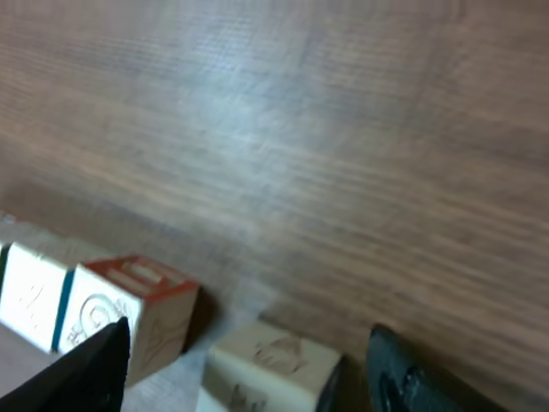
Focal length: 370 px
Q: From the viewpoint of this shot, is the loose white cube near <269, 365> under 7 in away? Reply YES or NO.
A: YES.
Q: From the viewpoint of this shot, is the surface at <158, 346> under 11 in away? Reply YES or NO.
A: YES.
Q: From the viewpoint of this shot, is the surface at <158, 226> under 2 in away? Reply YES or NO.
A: NO.
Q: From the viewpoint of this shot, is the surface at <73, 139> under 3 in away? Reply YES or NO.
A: NO.
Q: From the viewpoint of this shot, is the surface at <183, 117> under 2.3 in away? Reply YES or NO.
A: NO.
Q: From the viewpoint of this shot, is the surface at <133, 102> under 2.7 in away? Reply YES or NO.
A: NO.
